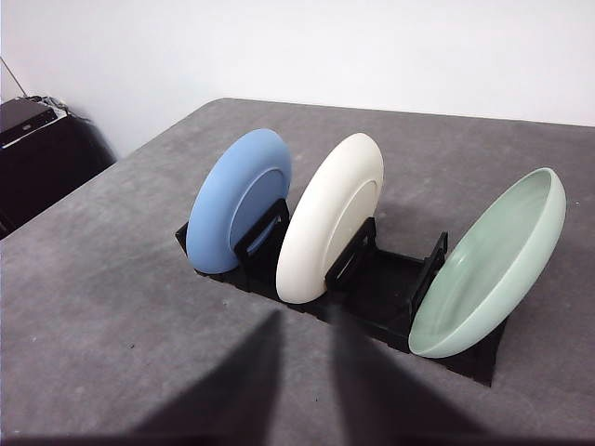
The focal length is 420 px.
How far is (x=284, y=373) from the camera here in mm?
450

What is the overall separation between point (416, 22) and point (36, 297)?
753mm

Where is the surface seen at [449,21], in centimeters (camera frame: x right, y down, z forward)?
(23.0, -32.0, 67.7)

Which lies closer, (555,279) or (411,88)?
(555,279)

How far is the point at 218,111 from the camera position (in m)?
1.055

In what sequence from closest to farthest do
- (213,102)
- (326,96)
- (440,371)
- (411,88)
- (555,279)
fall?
(440,371) → (555,279) → (411,88) → (326,96) → (213,102)

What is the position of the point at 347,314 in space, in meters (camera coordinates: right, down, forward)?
(0.046, 0.103, 0.467)

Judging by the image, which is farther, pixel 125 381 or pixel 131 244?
pixel 131 244

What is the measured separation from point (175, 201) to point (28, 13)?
1146mm

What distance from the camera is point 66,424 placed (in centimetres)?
46.4

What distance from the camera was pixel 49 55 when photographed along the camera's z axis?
1502 mm

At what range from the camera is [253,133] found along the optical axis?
0.485 m

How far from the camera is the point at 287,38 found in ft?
2.884

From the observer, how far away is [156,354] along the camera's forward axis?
0.510 meters

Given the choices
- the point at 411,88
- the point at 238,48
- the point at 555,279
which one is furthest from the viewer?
the point at 238,48

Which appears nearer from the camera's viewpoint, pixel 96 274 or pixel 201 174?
pixel 96 274

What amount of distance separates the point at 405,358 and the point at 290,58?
2.961ft

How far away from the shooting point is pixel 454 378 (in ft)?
0.270

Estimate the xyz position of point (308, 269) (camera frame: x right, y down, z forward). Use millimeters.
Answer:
(2, 46, 399)

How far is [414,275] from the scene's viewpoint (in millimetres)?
504

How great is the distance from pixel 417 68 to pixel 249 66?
417 millimetres

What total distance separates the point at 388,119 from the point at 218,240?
48.5cm

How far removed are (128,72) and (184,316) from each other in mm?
1016
